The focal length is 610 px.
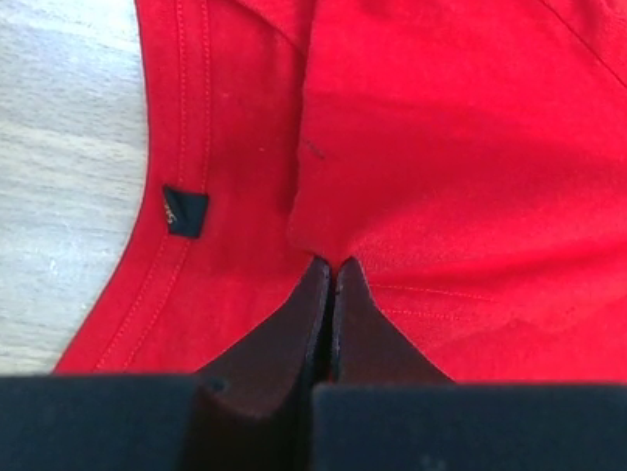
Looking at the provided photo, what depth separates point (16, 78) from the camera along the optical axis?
20.8 cm

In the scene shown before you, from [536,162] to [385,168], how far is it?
62mm

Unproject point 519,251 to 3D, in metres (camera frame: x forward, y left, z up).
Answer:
(0.222, -0.077, -0.006)

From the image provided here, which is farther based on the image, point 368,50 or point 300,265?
point 300,265

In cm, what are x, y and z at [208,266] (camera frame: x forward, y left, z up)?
(23.0, 3.8, -1.1)

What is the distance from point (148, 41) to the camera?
20.9 cm

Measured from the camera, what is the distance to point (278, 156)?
0.223 meters

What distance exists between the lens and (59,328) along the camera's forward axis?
232 millimetres

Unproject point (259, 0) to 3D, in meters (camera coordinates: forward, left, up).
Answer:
(0.205, 0.018, 0.080)

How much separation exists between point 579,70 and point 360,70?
8.8 centimetres

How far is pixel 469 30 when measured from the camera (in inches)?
8.44

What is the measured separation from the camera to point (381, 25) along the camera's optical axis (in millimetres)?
210

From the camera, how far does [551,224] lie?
0.221m

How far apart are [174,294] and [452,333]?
0.107 metres

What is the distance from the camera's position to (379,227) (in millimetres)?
200

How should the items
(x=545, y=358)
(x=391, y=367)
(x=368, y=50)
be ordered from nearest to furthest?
(x=391, y=367) < (x=368, y=50) < (x=545, y=358)

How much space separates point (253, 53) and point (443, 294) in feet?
0.362

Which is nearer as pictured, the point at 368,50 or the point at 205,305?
the point at 368,50

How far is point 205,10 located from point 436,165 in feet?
0.319

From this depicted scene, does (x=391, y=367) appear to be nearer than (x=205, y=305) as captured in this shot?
Yes

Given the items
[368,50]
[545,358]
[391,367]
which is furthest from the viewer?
[545,358]

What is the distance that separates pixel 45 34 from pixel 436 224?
0.480 feet

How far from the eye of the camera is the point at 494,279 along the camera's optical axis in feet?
0.742
